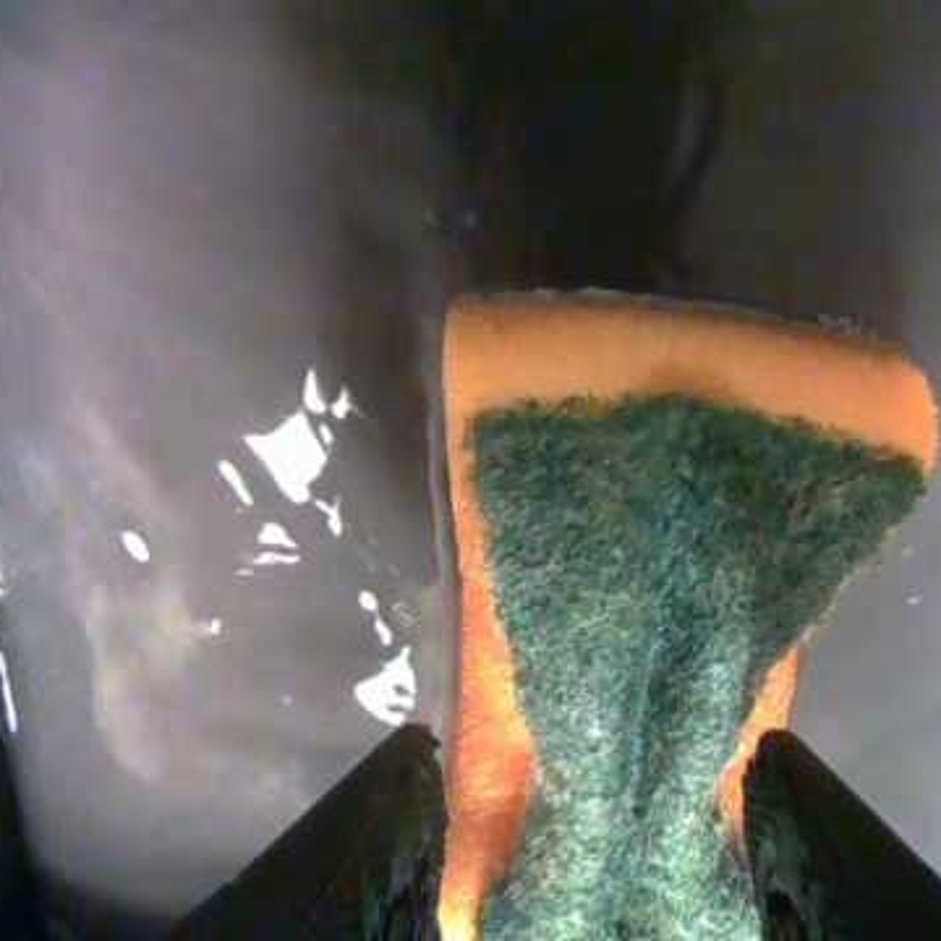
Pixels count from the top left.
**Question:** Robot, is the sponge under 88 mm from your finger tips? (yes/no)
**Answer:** yes

